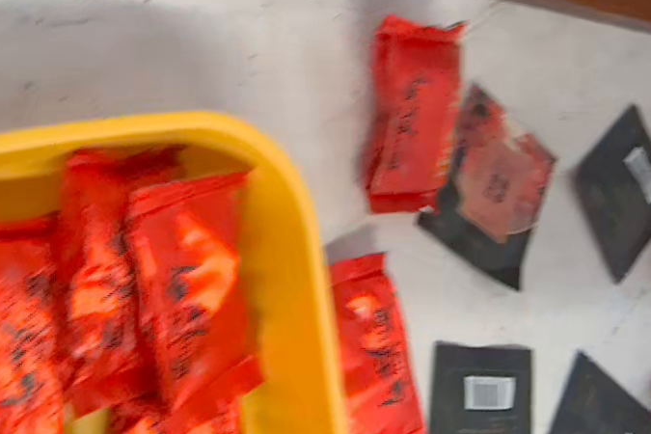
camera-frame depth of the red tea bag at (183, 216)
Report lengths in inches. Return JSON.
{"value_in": 9.8}
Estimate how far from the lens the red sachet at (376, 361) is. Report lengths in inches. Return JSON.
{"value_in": 12.9}
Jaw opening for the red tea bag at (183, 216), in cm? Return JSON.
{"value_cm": 4.2}
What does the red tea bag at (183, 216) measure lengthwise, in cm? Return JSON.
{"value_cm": 10.0}
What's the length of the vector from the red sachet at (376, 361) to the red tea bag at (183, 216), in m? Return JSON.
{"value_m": 0.141}
